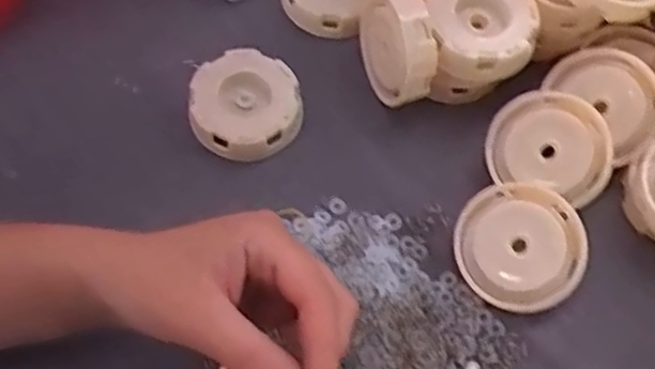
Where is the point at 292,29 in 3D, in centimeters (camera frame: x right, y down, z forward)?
(-2.4, -10.5, 50.3)

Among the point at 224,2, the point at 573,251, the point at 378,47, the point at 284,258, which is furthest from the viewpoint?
the point at 224,2

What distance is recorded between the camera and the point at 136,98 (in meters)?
0.461

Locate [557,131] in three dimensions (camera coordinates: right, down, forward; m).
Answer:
(0.131, -0.030, 0.425)

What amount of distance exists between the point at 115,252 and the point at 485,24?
0.253 m

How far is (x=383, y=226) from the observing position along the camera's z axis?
42.7cm

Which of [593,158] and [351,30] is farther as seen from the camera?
[351,30]

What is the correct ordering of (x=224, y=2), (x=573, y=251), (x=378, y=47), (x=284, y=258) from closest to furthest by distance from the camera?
(x=284, y=258) → (x=573, y=251) → (x=378, y=47) → (x=224, y=2)

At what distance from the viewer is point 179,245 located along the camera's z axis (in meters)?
0.313

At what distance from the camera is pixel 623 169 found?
430 millimetres

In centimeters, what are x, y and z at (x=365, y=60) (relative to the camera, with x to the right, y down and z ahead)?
(2.4, -7.8, 46.6)

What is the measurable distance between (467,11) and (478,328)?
0.182 m

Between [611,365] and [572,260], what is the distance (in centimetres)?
6.7

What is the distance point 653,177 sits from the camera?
0.424 m

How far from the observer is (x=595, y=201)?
0.430m

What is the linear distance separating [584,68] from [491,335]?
16.6 cm

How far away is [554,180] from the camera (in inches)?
16.82

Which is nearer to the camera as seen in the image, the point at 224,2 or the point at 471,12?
the point at 471,12

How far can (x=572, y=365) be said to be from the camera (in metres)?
0.412

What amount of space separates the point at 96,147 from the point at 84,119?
2.0 cm

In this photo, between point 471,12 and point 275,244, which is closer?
point 275,244

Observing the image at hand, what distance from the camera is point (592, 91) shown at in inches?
17.28

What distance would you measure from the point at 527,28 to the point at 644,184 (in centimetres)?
11.1
